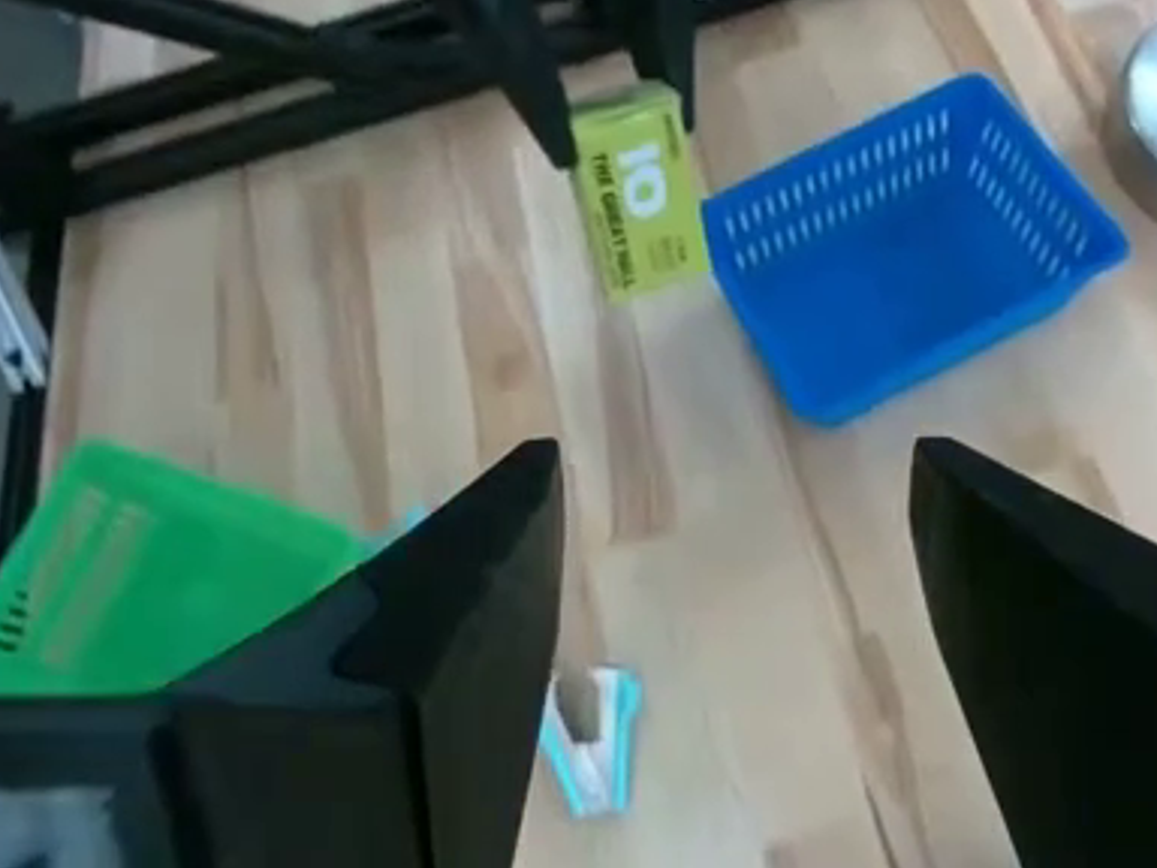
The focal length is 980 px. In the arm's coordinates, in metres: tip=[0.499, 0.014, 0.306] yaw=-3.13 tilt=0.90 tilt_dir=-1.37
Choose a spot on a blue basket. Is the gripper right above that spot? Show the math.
Blue basket: pixel (911, 242)
Where the gripper would land: (882, 774)
Error right in the image ≈ 0.038 m
Error up in the image ≈ 0.235 m
Image right, in the arm's axes = (cos(yaw), sin(yaw)) = (cos(-3.13), sin(-3.13)) = (-1.000, -0.012)
Image up, in the arm's axes = (-sin(yaw), cos(yaw)) = (0.012, -1.000)
Move = error right × image right + error up × image up = 0.038 × (-1.000, -0.012) + 0.235 × (0.012, -1.000) = (-0.035, -0.235) m
Goal = tip + move = (0.499, 0.014) + (-0.035, -0.235) = (0.464, -0.221) m
Length of the move = √((-0.035)² + (-0.235)²) = 0.238 m
Lined up (within 0.02 m)? 0.238 ≥ 0.02, so no
